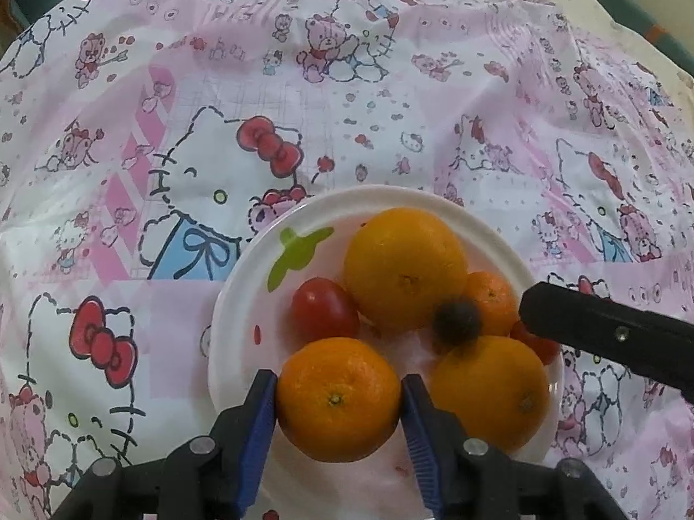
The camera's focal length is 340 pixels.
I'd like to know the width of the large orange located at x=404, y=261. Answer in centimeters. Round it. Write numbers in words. six centimetres
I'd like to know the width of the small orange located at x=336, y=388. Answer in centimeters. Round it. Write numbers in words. four centimetres
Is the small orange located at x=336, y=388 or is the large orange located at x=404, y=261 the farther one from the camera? the large orange
